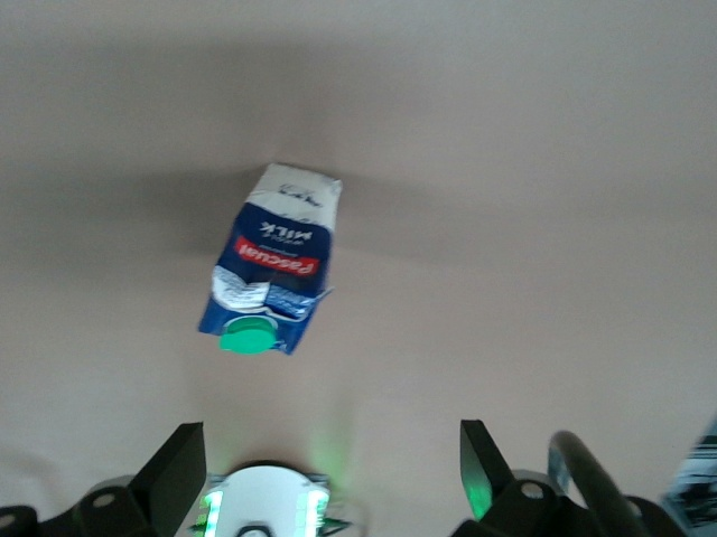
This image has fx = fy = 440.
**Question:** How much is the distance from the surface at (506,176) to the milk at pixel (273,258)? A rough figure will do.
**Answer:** 0.27 m

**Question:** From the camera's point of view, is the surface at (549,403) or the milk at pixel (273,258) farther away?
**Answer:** the surface at (549,403)

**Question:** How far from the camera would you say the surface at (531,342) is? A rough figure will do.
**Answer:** 0.56 m

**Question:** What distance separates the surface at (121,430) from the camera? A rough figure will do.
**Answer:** 0.62 m

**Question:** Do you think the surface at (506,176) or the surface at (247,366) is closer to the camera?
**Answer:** the surface at (506,176)

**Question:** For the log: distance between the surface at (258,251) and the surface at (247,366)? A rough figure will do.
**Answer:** 0.31 m

